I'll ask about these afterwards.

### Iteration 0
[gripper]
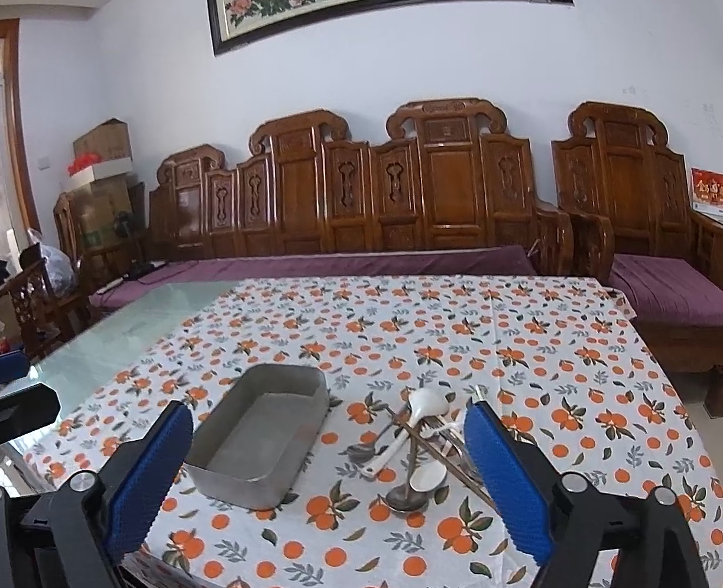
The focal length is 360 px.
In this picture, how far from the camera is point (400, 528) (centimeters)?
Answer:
30.1 centimetres, roughly.
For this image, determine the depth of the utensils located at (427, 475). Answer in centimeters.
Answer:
Depth: 34.9 centimetres.

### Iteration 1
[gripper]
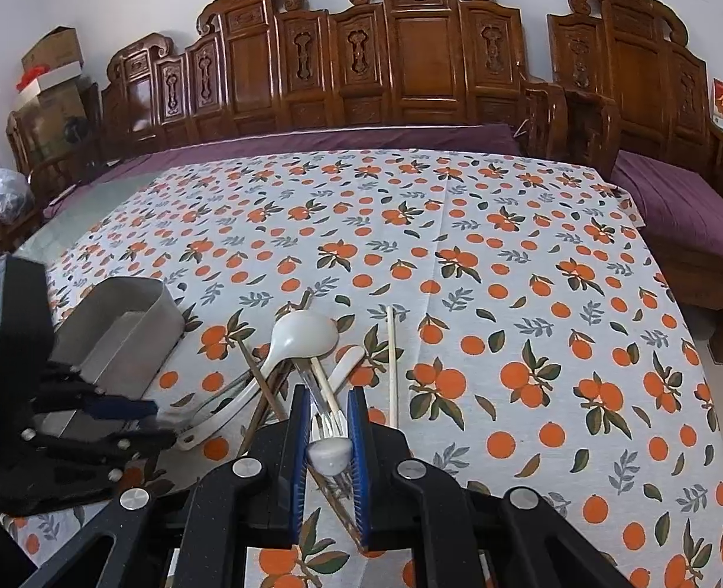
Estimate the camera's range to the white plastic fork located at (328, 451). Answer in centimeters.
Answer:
Somewhere near 10.3 centimetres.
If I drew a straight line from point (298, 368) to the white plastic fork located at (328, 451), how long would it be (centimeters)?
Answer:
Estimated: 19.4 centimetres.
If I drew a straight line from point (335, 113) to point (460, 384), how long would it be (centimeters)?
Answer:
Best guess: 126.4 centimetres.

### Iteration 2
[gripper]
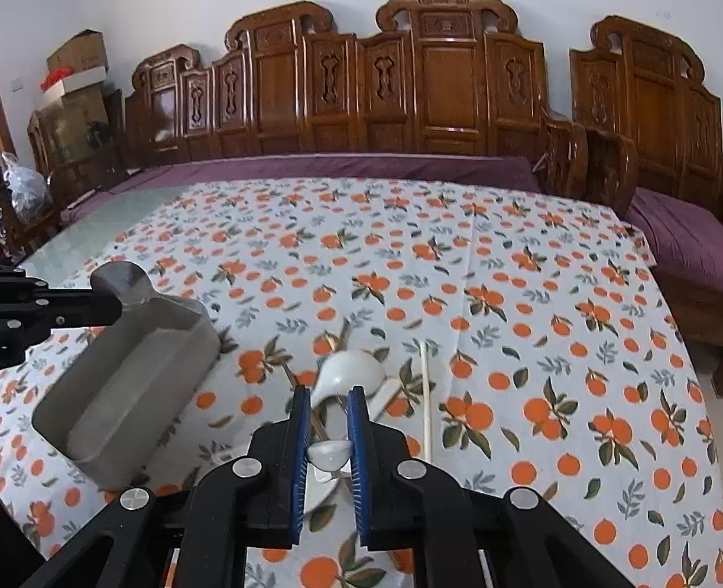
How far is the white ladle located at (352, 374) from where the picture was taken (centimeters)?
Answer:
Maybe 31.1 centimetres.
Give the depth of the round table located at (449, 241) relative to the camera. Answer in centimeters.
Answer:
Estimated at 51.7 centimetres.
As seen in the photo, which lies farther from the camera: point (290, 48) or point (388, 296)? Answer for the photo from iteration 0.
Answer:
I'd go with point (290, 48).
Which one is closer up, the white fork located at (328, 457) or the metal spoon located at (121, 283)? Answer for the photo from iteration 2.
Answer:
The white fork, by the look of it.

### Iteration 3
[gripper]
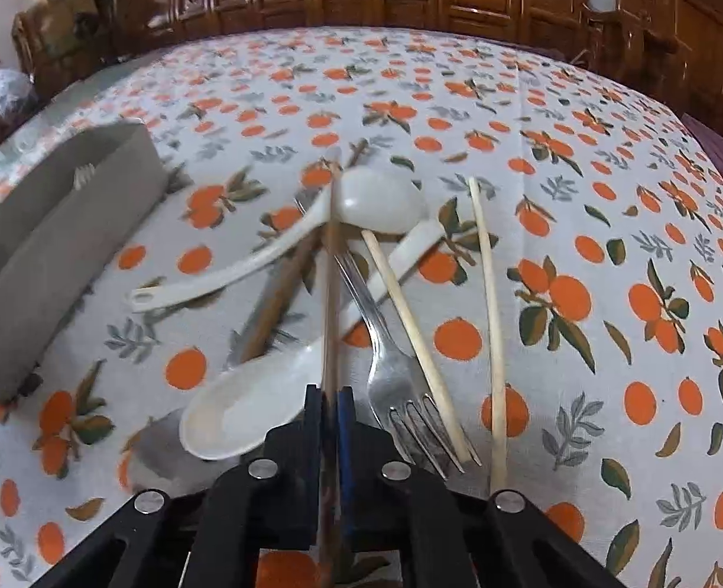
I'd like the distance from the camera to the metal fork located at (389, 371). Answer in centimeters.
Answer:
It's 14.4 centimetres away.
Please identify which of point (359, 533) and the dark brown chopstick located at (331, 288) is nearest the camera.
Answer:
point (359, 533)
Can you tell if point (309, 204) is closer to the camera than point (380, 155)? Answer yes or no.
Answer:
Yes.

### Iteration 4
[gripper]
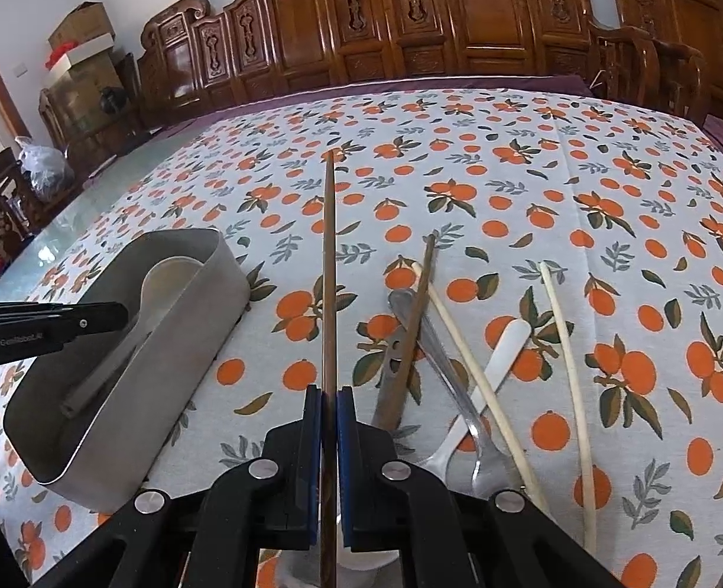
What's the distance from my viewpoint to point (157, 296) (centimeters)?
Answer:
It's 26.5 centimetres away.

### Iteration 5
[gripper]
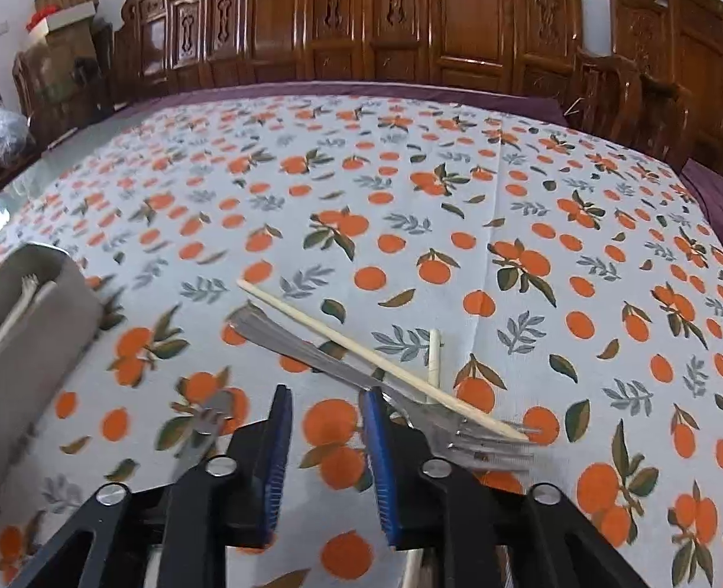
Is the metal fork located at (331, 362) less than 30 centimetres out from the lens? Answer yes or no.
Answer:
Yes.
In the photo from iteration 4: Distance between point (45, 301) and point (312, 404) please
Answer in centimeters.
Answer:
They're about 50.3 centimetres apart.
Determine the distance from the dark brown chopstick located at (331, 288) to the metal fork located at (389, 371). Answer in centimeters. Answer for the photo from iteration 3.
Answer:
About 4.6 centimetres, straight-line.
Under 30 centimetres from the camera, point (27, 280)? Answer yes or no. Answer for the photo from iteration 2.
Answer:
Yes.
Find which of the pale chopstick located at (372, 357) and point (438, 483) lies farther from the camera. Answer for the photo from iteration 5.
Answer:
That would be the pale chopstick located at (372, 357).
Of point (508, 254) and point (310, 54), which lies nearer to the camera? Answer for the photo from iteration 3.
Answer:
Pretty sure it's point (508, 254).
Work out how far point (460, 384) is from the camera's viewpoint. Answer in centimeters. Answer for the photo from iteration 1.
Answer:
It's about 27.2 centimetres away.
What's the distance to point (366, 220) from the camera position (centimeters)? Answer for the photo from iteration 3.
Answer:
Maybe 18.3 centimetres.
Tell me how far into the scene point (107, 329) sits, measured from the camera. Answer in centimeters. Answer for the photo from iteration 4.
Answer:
About 19.8 centimetres.
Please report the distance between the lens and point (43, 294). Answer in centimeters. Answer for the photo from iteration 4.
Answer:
I'd say 38.6 centimetres.
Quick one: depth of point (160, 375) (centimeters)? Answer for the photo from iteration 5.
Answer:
Somewhere near 18.4 centimetres.
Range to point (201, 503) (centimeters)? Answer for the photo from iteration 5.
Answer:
6.2 centimetres, roughly.
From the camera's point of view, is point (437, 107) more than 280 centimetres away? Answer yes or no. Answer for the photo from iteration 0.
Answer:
No.
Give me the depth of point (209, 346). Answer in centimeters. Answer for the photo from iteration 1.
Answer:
Depth: 32.7 centimetres.
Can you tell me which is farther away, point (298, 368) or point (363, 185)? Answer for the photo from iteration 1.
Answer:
Point (363, 185).
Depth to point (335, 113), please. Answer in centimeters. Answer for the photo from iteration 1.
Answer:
Approximately 126.8 centimetres.
